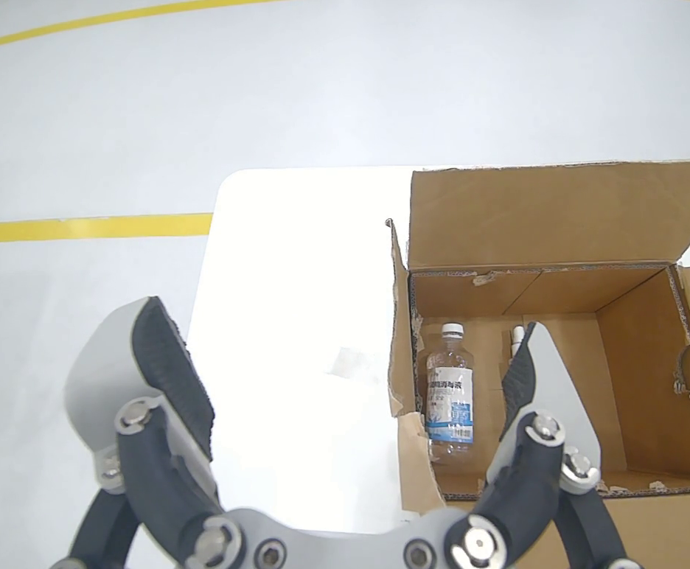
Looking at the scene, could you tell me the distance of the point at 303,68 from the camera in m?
1.67

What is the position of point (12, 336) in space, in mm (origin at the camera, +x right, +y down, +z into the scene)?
(-1272, 195, 1288)

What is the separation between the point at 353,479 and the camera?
0.46 m

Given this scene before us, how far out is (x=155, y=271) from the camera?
133.5cm

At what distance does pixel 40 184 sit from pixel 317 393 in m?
1.81

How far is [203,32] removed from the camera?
73.10 inches

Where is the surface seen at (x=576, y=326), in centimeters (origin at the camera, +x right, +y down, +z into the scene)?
(34.6, 6.1, 50.9)

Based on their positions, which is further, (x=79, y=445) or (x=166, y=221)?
(x=166, y=221)

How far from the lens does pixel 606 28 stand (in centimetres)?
162.2

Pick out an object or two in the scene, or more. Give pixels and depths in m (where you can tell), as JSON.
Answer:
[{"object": "clear bottle", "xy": [450, 394]}, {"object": "spray bottle", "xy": [517, 338]}, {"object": "box", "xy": [554, 225], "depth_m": 0.350}]

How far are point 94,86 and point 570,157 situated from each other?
2.25 m

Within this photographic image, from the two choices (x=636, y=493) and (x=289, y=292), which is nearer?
(x=636, y=493)

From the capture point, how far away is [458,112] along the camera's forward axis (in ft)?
4.89

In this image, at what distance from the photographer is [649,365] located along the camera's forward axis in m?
0.40

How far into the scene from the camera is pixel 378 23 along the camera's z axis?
175.1cm

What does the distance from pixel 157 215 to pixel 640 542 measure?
162.8 cm

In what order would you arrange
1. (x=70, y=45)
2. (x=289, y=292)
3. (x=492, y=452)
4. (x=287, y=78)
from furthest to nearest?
(x=70, y=45), (x=287, y=78), (x=289, y=292), (x=492, y=452)

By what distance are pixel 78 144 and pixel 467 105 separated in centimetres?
176.5
